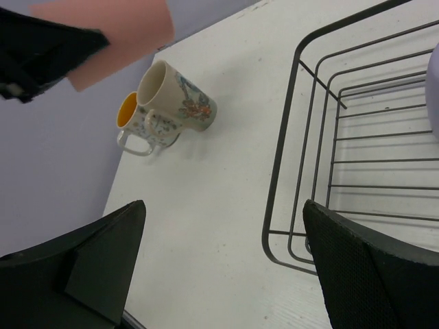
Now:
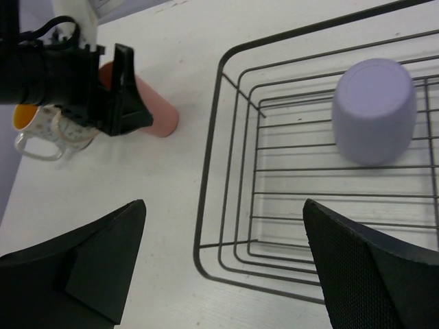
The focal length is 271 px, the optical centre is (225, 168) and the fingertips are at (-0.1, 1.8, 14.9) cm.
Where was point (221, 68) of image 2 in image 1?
[298, 56]
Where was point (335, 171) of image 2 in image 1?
[431, 162]
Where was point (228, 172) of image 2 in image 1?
[302, 164]
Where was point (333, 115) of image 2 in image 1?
[427, 96]
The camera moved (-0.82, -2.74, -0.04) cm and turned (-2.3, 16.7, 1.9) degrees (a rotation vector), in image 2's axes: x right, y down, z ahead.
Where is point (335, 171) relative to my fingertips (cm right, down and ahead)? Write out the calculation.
Same point in image 1: (431, 162)
Lens distortion: small
With the camera's turn undone = (431, 162) rotated by (2.3, -16.7, -1.9) degrees = (326, 148)
Shift in y = 148 − 171 = -23 px
Pixels from centre = 148 − 168 = -20 px
Depth = (focal length × move down − pixels from centre × move ahead) ÷ shift = (271 × (-2.74) − (-20) × (-0.04)) ÷ (-23) = (-742.54 − 0.8) ÷ (-23) = -743.34 ÷ (-23) = 32.3 cm
Right of the camera ≈ 13.3 cm
Down from the camera ≈ 0.3 cm
Offset = (right, down, depth) − fingertips = (13.3, 0.3, 32.3) − (-0.1, 1.8, 14.9) = (13.4, -1.5, 17.4) cm
Between the fingers? no
